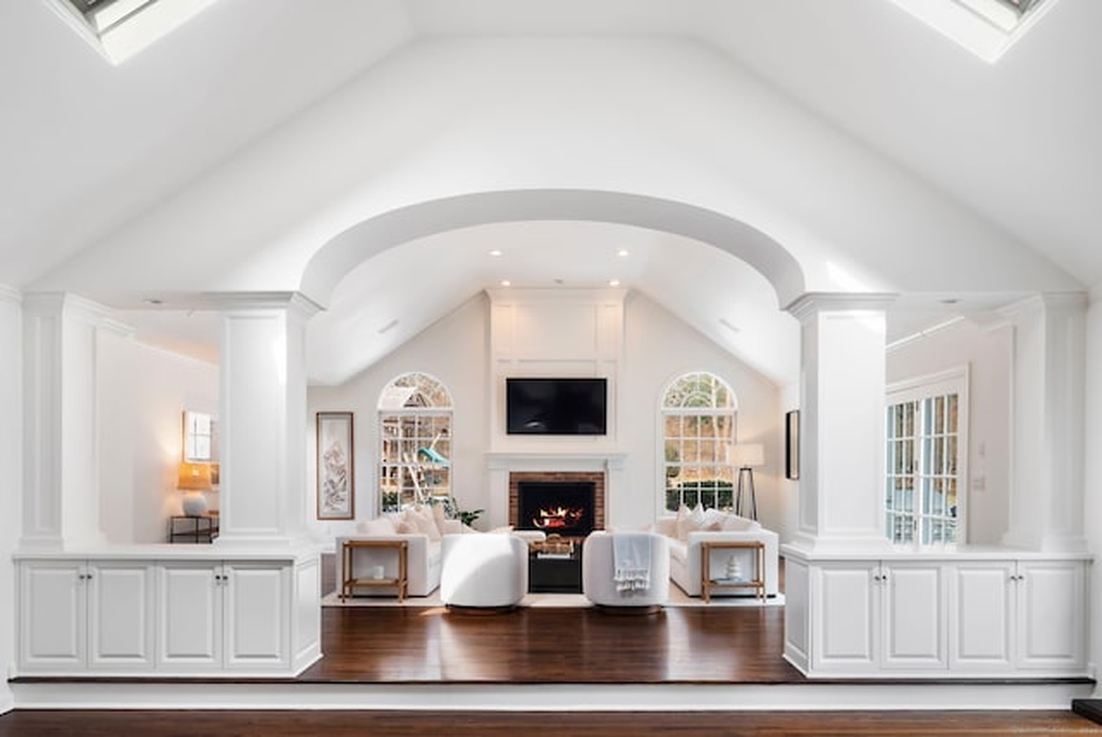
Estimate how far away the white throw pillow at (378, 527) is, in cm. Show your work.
Opposite edges: (357, 527), (395, 526)
True span ≈ 35.9 cm
Span in pixels = √((395 - 357)² + (527 - 526)²) = 38 px
Focal length ≈ 890 px
Depth = focal length · true span / span in pixels = 890 · 35.9 / 38 = 840.8 cm
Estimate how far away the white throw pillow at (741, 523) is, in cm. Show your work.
Opposite edges: (721, 528), (761, 528)
True span ≈ 38.5 cm
Span in pixels = 761 - 721 = 40 px
Depth = focal length · true span / span in pixels = 890 · 38.5 / 40 = 856.6 cm
